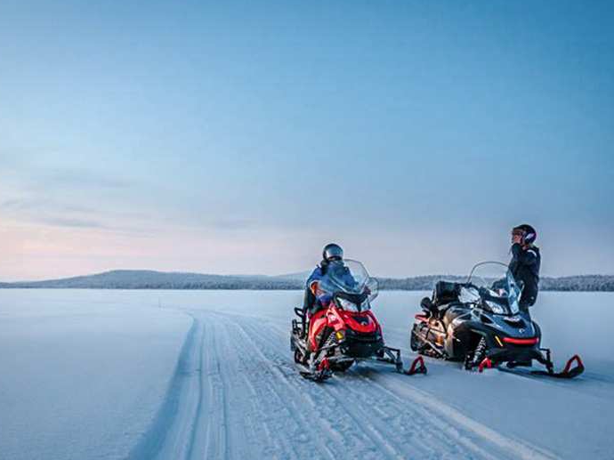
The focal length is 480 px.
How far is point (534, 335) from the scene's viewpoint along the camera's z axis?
7.11 metres

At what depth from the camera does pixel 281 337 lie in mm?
12478

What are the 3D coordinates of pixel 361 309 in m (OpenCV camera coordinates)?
(0.83, 1.21, 7.26)

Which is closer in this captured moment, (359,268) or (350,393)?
(350,393)

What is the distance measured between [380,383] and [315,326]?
144 cm

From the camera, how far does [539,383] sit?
631 cm

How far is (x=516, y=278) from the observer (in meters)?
8.33

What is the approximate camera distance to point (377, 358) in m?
7.29

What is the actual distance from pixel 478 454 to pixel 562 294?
48.4 meters

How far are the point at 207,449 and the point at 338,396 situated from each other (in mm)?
2280

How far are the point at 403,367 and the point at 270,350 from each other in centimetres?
329

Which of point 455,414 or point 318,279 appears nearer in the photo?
point 455,414

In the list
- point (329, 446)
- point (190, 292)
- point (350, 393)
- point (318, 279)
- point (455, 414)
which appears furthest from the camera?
point (190, 292)

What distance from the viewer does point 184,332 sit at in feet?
44.3

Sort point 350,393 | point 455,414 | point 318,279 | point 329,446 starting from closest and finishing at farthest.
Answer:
point 329,446 < point 455,414 < point 350,393 < point 318,279

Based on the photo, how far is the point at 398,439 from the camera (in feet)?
14.0

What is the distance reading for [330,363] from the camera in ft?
22.7

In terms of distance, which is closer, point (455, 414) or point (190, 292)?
point (455, 414)

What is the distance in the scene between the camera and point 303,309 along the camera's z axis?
8404 mm

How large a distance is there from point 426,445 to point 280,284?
74223mm

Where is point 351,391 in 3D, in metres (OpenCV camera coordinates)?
(0.59, 2.11, 6.24)

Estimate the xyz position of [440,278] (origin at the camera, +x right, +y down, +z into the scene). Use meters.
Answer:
(2.62, 0.97, 9.36)

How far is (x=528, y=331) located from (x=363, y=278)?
104 inches
